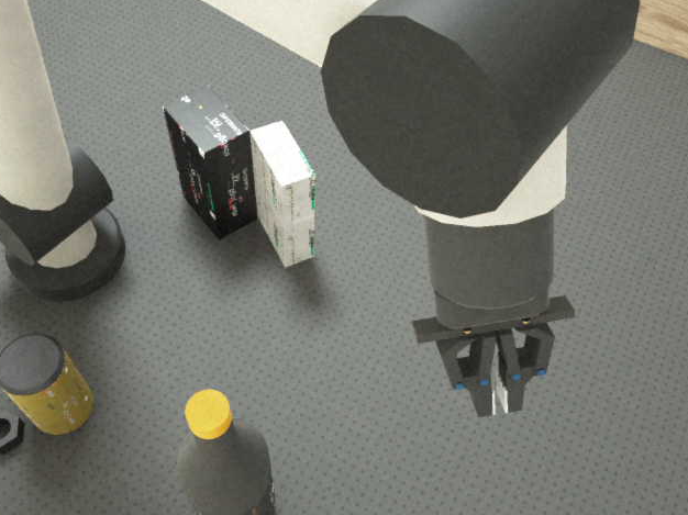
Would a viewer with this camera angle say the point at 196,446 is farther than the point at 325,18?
Yes

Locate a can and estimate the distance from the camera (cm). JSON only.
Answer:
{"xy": [44, 383], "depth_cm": 68.2}

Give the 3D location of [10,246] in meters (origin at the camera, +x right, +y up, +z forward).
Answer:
(-0.378, 0.013, 0.803)

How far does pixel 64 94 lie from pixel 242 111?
26.7cm

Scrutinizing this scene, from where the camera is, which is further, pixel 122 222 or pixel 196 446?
pixel 122 222

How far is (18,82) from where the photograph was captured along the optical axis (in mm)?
589

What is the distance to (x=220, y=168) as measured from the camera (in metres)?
0.821

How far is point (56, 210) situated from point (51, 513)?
12.50 inches

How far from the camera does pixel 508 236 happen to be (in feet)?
1.136

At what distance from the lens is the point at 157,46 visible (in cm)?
112.4

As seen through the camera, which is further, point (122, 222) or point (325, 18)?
point (122, 222)

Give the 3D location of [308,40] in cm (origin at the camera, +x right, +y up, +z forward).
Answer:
(-1.7, 10.2, 32.9)

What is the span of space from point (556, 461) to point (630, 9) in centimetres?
58.7

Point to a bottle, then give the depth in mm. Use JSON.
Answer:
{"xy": [226, 474], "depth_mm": 545}

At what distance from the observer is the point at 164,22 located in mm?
1156

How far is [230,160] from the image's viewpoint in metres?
0.823

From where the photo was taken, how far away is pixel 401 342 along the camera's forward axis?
85.9 cm

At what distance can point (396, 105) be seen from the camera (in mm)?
310

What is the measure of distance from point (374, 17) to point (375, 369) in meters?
0.602
